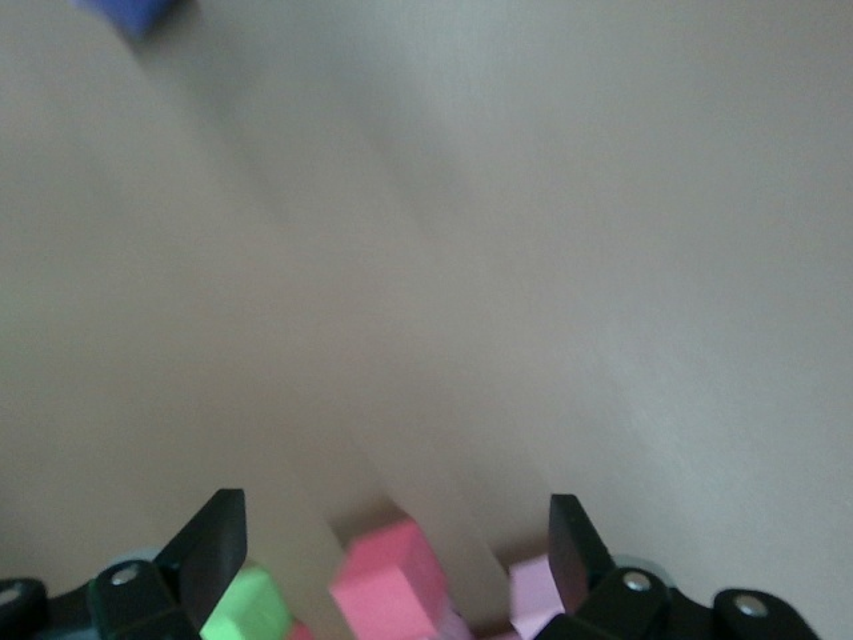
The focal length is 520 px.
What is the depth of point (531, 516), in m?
0.403
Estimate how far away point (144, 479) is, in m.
0.451
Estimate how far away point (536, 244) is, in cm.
35.8
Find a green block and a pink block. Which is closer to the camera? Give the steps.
Green block: pixel (249, 612), depth ≈ 41.6 cm
Pink block: pixel (389, 587), depth ≈ 36.7 cm
Compare the depths: 36.7 < 41.6
Closer to the camera: pink block
